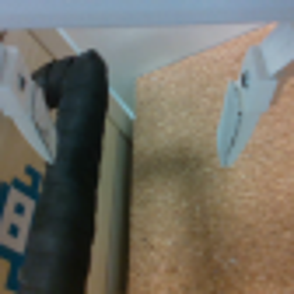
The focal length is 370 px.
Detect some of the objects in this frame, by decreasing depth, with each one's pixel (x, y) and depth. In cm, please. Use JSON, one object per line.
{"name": "cork board", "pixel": [201, 225], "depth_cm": 31.9}
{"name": "black wrapped handle", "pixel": [57, 250], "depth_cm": 17.0}

